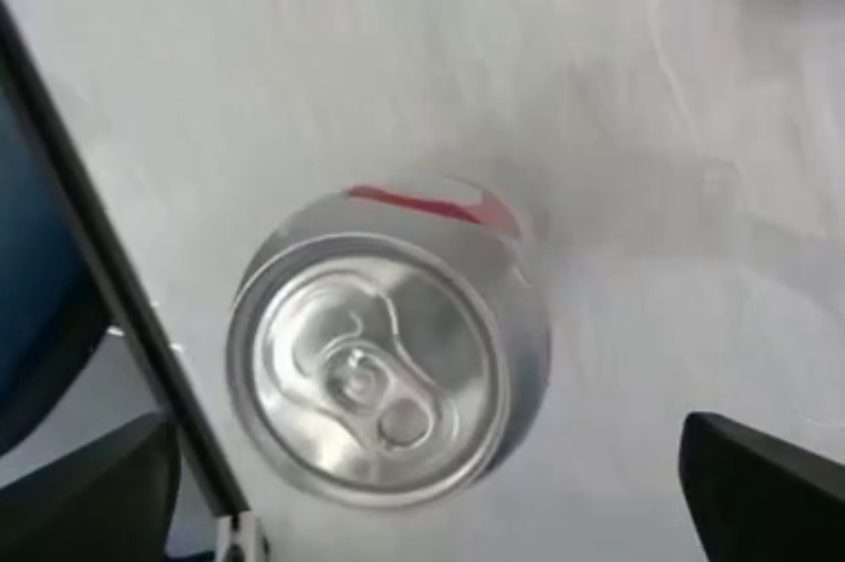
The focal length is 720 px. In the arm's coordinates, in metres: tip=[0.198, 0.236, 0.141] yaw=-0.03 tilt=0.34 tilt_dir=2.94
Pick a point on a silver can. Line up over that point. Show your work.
Silver can: at (388, 328)
Going straight down, the gripper lands at: (470, 395)
Offset right in the image ≈ -0.016 m
Offset up in the image ≈ 0.011 m
Image right, in the arm's axes = (cos(yaw), sin(yaw)) = (cos(-0.03), sin(-0.03)) = (1.000, -0.030)
Image up, in the arm's axes = (-sin(yaw), cos(yaw)) = (0.030, 1.000)
Move = offset right · image right + offset up · image up = -0.016 · (1.000, -0.030) + 0.011 · (0.030, 1.000) = (-0.016, 0.011) m
Goal = tip + move = (0.198, 0.236) + (-0.016, 0.011) = (0.182, 0.247) m
Length of the move = √((-0.016)² + 0.011²) = 0.019 m
Already lined up (within 0.02 m)? 0.019 < 0.02, so yes
